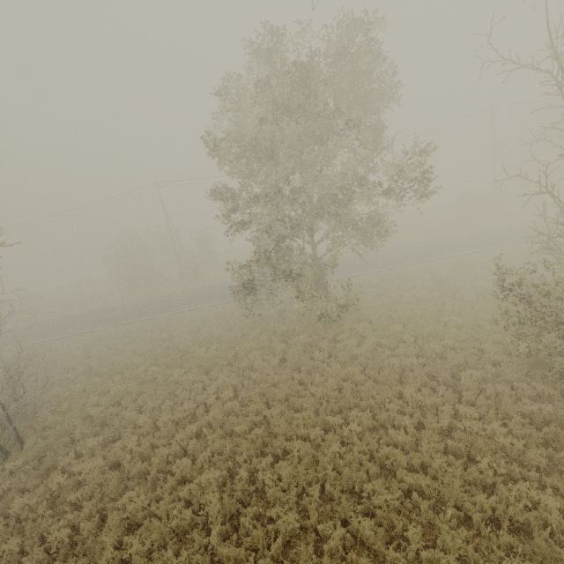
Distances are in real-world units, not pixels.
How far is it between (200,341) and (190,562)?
1183 centimetres

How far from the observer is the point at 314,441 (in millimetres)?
8805

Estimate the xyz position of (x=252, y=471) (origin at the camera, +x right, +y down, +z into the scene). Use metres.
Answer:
(-0.78, 5.04, 7.48)

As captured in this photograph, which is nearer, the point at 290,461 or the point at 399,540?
the point at 399,540

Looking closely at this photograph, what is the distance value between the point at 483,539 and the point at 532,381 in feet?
17.5

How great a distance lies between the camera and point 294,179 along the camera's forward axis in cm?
1177

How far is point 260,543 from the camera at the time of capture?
6.07 meters

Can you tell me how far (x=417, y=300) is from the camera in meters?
16.2

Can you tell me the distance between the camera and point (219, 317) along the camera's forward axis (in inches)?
798

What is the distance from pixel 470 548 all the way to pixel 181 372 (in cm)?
1216

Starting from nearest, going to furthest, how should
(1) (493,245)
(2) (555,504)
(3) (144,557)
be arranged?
(2) (555,504), (3) (144,557), (1) (493,245)

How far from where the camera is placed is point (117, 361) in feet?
53.0

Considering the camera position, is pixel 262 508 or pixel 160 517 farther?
pixel 160 517

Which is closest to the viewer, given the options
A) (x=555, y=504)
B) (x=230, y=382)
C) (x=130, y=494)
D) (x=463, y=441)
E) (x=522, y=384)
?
(x=555, y=504)

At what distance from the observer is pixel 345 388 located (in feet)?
34.4

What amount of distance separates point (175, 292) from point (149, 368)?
638 inches

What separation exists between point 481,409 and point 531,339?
282cm

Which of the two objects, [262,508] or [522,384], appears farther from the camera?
[522,384]

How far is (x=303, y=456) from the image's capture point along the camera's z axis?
820cm

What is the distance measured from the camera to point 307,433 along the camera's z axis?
8.97 meters
